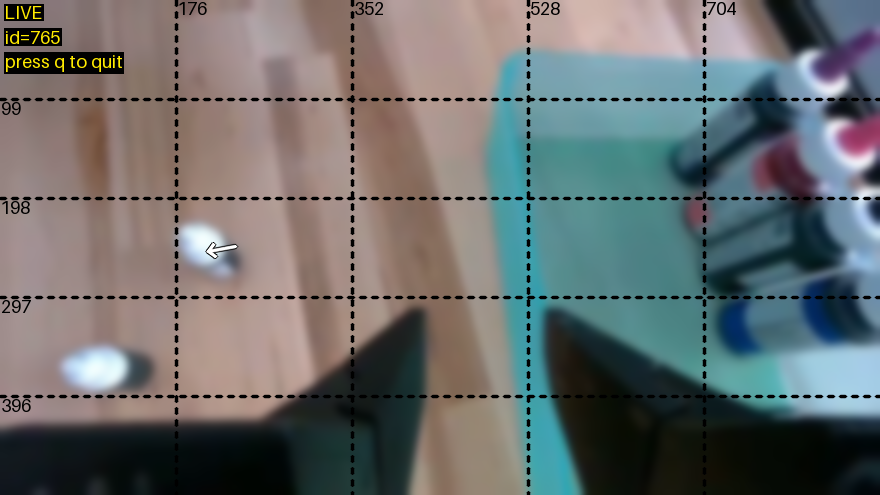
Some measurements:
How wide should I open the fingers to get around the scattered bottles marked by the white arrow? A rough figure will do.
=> roughly 20 mm
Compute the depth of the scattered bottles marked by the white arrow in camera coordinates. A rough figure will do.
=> roughly 203 mm
